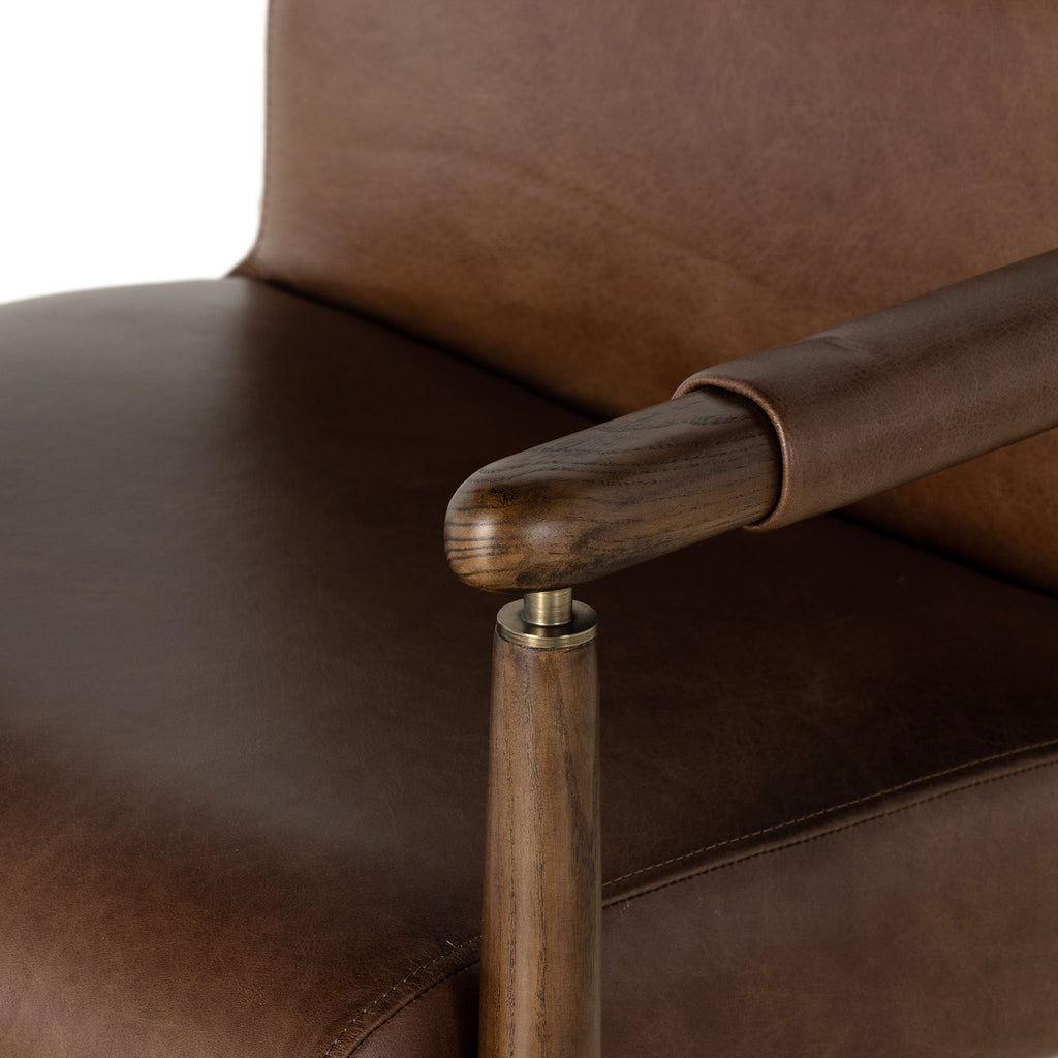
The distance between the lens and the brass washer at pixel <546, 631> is 31.4 in.
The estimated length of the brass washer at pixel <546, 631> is 1.3 in.
